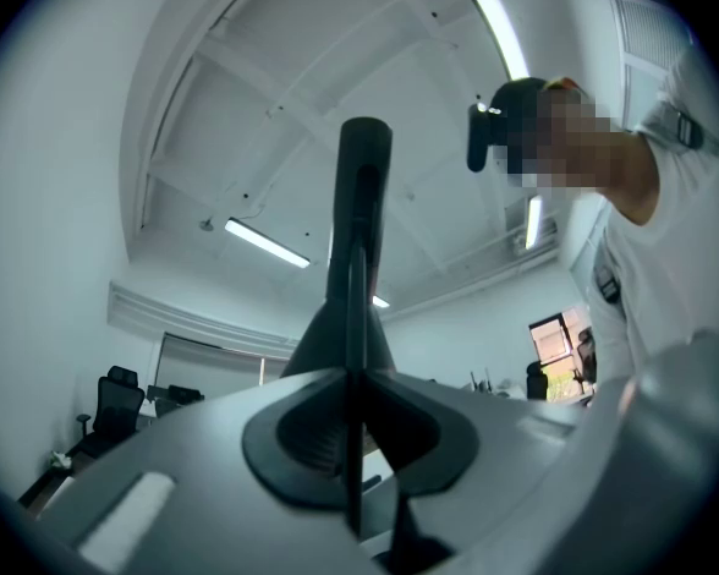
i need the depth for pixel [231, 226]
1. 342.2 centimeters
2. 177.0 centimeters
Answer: 2
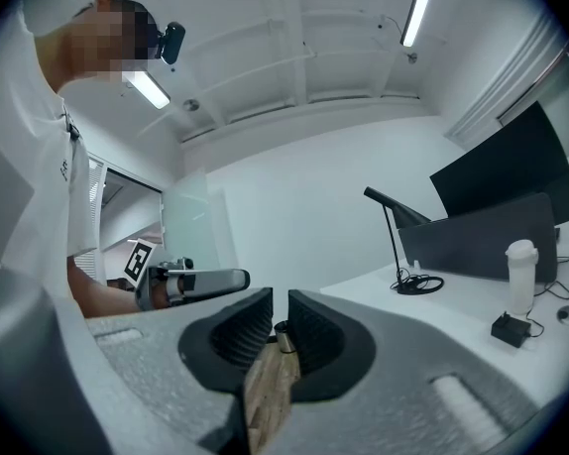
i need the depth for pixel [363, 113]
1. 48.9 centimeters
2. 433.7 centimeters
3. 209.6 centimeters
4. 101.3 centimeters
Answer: 3
